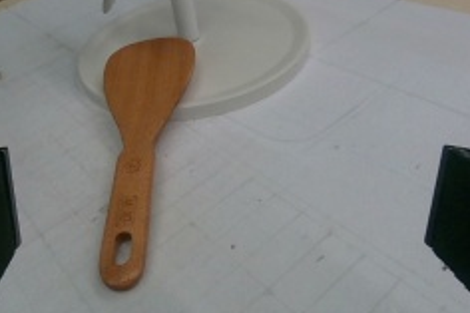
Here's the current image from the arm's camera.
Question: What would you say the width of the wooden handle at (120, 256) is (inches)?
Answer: Roughly 0.9 inches.

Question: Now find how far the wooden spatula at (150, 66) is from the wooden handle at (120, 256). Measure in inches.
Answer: Roughly 6.5 inches.

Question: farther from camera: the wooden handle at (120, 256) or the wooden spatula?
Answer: The wooden spatula.

